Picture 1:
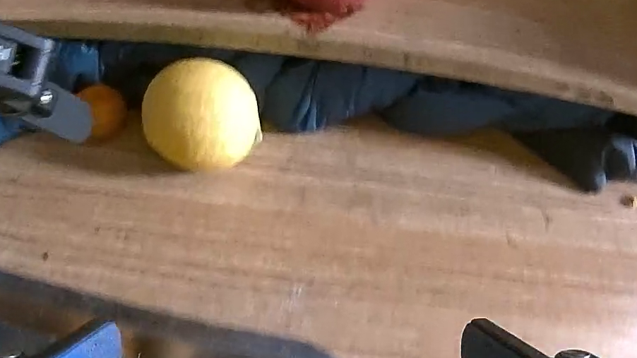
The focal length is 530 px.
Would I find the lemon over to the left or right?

left

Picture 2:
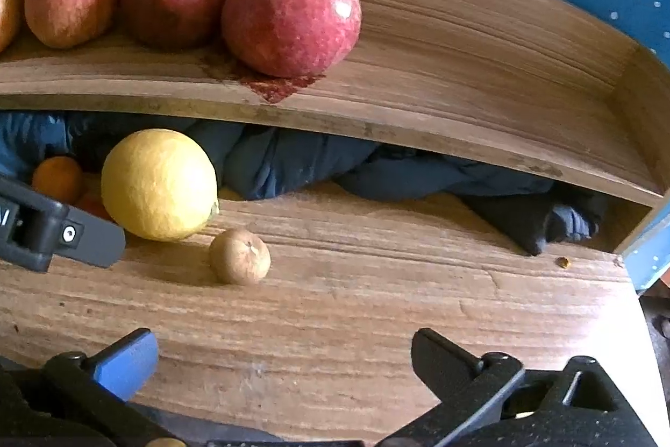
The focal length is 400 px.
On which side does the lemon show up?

left

